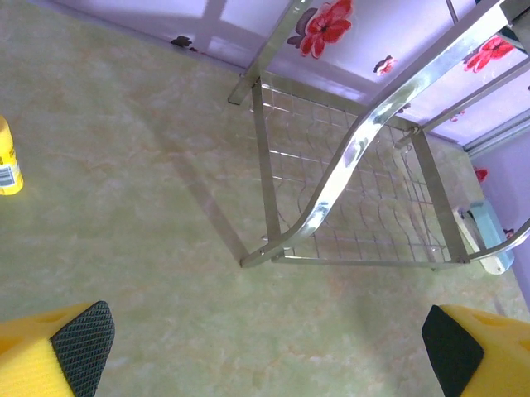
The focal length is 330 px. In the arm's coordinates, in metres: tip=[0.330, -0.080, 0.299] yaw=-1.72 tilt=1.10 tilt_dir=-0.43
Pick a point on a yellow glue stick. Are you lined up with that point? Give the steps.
Yellow glue stick: pixel (12, 182)
Spot straight below the gripper: (131, 354)
Error right in the picture ≈ -0.141 m
Error up in the picture ≈ 0.140 m
Picture right, in the arm's axes = (cos(yaw), sin(yaw)) = (cos(-1.72), sin(-1.72)) = (-0.149, -0.989)
Picture up, in the arm's axes = (-sin(yaw), cos(yaw)) = (0.989, -0.149)
Move = error right * picture right + error up * picture up = -0.141 * (-0.149, -0.989) + 0.140 * (0.989, -0.149) = (0.159, 0.119) m
Target = tip + move = (0.330, -0.080) + (0.159, 0.119) = (0.489, 0.039) m
Distance to move = sqrt(0.159^2 + 0.119^2) = 0.199 m
Lined up (within 0.02 m)? 0.199 >= 0.02, so no
